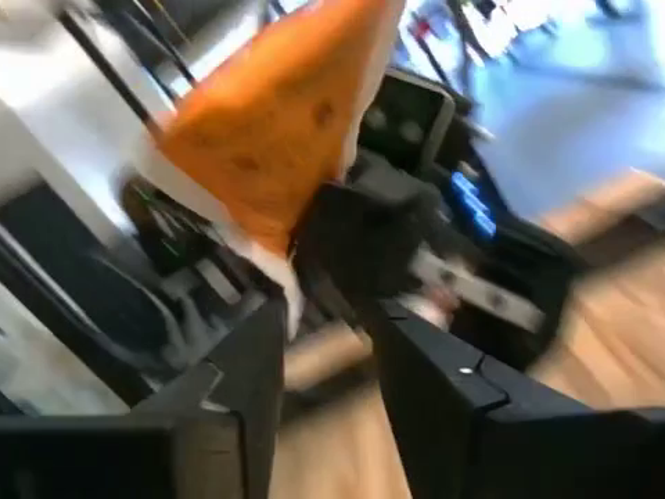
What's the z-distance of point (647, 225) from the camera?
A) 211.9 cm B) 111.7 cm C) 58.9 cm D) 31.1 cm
C) 58.9 cm
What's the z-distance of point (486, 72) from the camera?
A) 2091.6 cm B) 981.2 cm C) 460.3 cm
C) 460.3 cm
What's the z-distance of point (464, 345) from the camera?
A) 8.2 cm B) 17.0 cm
A) 8.2 cm
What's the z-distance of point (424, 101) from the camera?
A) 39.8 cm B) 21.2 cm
B) 21.2 cm
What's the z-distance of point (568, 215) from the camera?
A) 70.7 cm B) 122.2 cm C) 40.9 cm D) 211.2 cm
A) 70.7 cm
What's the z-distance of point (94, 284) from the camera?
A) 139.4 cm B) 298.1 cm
B) 298.1 cm
